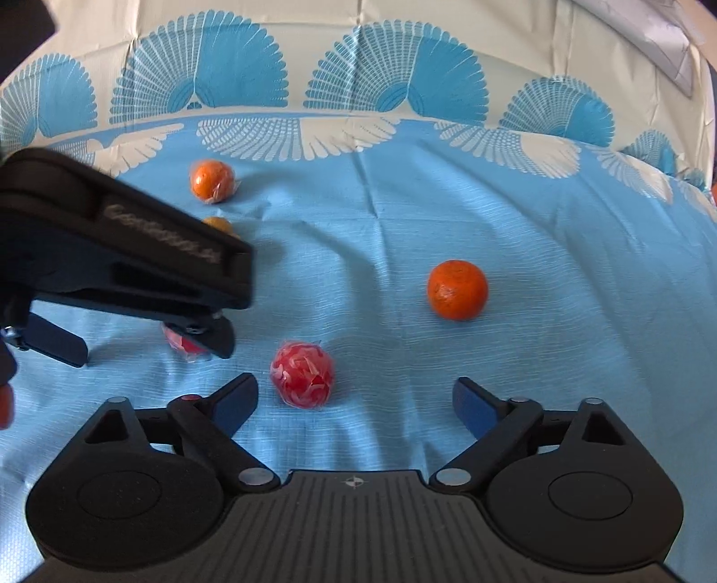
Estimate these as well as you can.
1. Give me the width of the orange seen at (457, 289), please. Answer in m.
About 0.037 m
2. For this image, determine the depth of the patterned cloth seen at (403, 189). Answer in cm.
About 29.1 cm
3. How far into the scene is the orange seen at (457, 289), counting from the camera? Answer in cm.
About 18.3 cm
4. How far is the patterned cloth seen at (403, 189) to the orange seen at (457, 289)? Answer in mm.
About 145 mm
